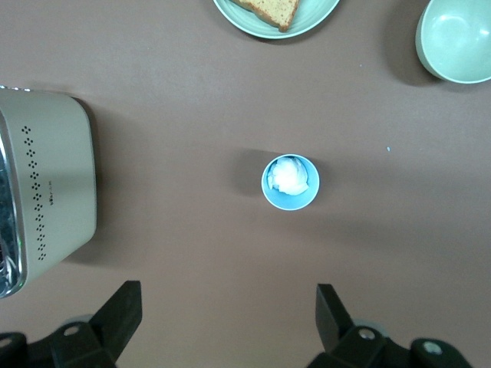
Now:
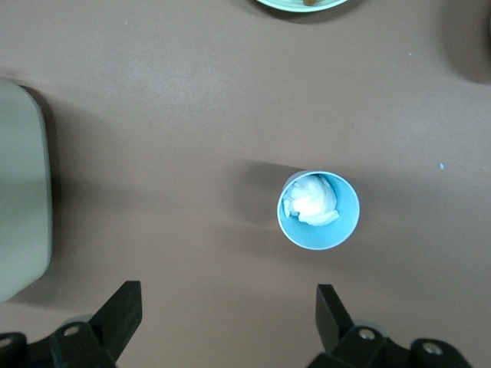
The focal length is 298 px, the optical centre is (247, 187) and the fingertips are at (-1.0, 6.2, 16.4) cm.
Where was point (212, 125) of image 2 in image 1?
[214, 122]
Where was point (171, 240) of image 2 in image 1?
[186, 210]
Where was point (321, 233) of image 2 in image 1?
[295, 199]
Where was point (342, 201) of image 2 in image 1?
[310, 176]
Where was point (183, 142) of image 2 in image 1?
[193, 136]
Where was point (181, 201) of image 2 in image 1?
[192, 180]
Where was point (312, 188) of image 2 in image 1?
[289, 167]
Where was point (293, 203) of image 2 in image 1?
[274, 179]
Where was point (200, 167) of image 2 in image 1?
[206, 154]
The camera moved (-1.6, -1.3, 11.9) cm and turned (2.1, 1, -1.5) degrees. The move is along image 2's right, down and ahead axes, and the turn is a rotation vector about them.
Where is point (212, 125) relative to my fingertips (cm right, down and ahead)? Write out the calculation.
Match in image 1: (214, 122)
Lens distortion: small
Corrected for the turn = (214, 122) rotated by (-2.1, -1, 1.5) degrees = (211, 132)
Shift in y = 132 - 125 = 7 px, too small to triangulate
Depth ≈ 35.0 cm
Right of the camera = (x - centre x) * depth / focal length = (212 - 247) * 35.0 / 298 = -4.1 cm
Down from the camera = (y - centre y) * depth / focal length = (125 - 187) * 35.0 / 298 = -7.3 cm
From the fingertips = (right, down, depth) - fingertips = (-4.1, -7.3, 35.0) - (-1.0, 6.2, 16.4) = (-3.1, -13.5, 18.6) cm
Is that point where the fingertips would close? no
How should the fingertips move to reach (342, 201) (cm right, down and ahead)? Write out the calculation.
Match in image 1: (310, 176)
Lens distortion: small
Corrected for the turn = (310, 176) rotated by (-2.1, -1, 1.5) degrees = (305, 189)
Shift in x = 305 - 342 = -37 px
Pixels from centre = 305 - 247 = 58 px
Depth = (focal length * move right - pixels from centre * move ahead) / shift = (298 * (-1.6) - 58 * 11.9) / (-37) = (-476.8 - 690.2) / (-37) = -1167 / (-37) = 31.5 cm
Right of the camera = (x - centre x) * depth / focal length = (342 - 247) * 31.5 / 298 = 10.0 cm
Down from the camera = (y - centre y) * depth / focal length = (201 - 187) * 31.5 / 298 = 1.5 cm
From the fingertips = (right, down, depth) - fingertips = (10.0, 1.5, 31.5) - (-1.0, 6.2, 16.4) = (11.0, -4.7, 15.1) cm
Is that point where the fingertips would close? no
